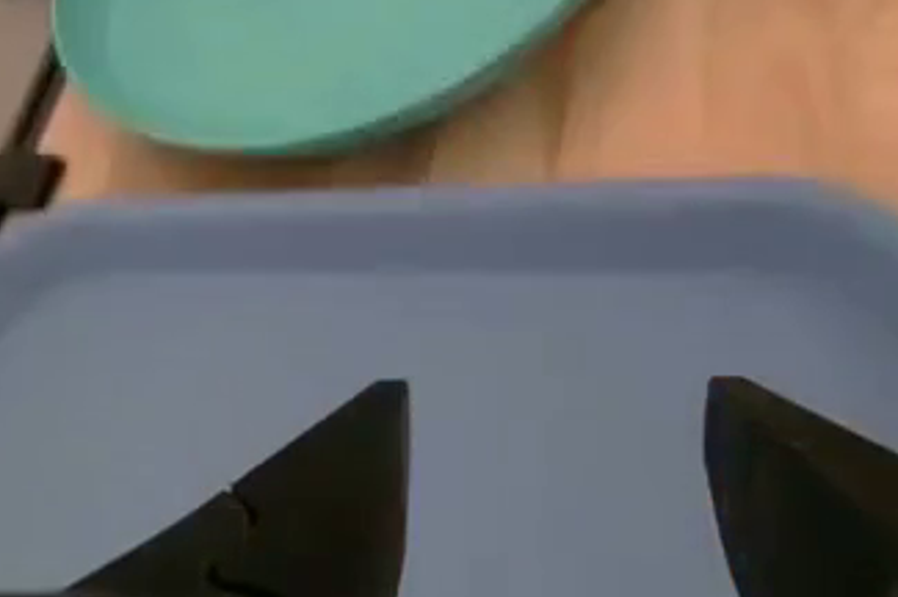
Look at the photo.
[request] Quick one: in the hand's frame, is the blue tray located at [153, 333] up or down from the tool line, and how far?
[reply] It's 0.080 m down.
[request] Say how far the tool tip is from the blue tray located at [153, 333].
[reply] 0.241 m from the fingertips.
